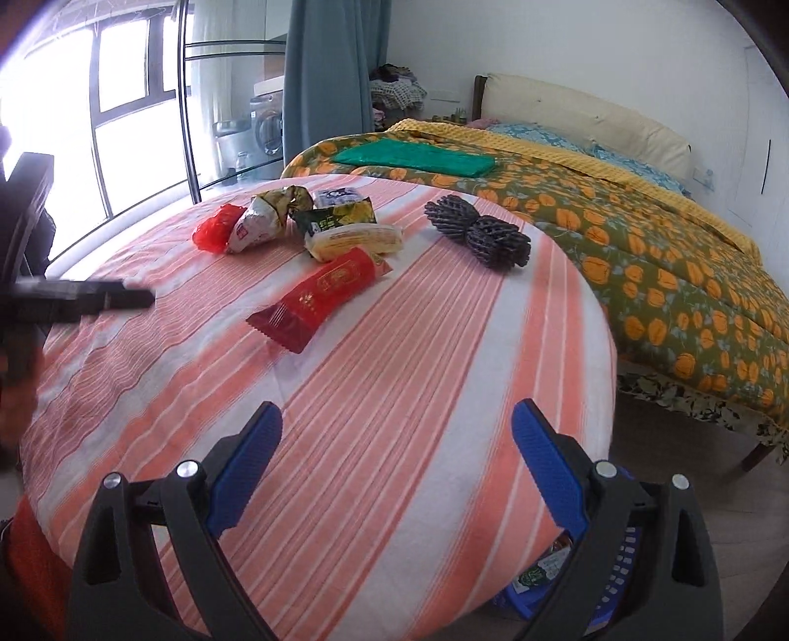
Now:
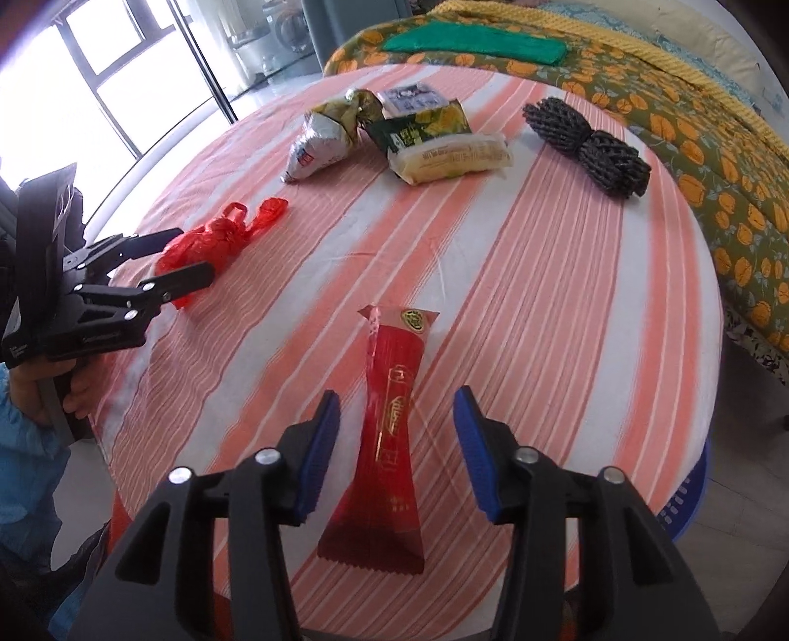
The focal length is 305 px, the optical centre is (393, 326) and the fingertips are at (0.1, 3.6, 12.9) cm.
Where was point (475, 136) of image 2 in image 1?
[376, 225]
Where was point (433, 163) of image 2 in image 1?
[337, 244]
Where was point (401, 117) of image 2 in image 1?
[322, 209]
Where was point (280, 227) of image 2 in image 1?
[213, 283]
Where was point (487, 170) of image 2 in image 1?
[384, 253]
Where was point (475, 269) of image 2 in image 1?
[355, 320]
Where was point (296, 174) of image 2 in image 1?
[233, 245]
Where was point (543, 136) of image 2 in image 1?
[439, 228]
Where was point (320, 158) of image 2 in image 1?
[253, 232]
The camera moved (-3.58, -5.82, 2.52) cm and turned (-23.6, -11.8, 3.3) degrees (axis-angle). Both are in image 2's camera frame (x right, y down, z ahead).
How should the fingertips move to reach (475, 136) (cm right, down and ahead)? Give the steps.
Same point in image 1: (376, 225)
Lens distortion: too large to triangulate
Depth by eye ≈ 19.2 cm
Right of the camera ≈ 6.2 cm
Down from the camera ≈ -14.4 cm
Offset = (right, down, depth) - fingertips = (6.2, -14.4, 19.2) - (0.1, 3.6, 12.9) = (6.1, -18.0, 6.3) cm
Between the fingers? no
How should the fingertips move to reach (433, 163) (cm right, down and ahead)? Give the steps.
Same point in image 1: (337, 244)
Lens distortion: too large to triangulate
Depth by eye ≈ 19.6 cm
Right of the camera ≈ 2.9 cm
Down from the camera ≈ -11.8 cm
Offset = (right, down, depth) - fingertips = (2.9, -11.8, 19.6) - (0.1, 3.6, 12.9) = (2.8, -15.4, 6.7) cm
Between the fingers? no
